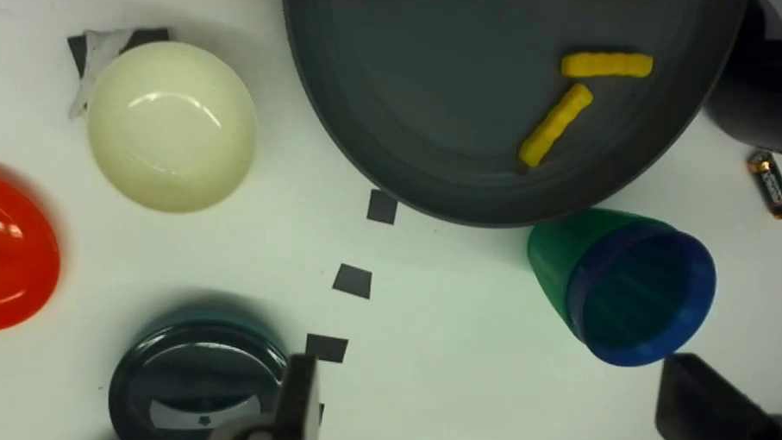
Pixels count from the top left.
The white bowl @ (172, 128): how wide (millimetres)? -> 83 mm.
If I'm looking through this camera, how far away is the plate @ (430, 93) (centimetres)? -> 36.4 cm.
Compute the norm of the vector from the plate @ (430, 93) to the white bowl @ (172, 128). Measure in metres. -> 0.145 m.
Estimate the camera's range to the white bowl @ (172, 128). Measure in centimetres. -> 34.0 cm.
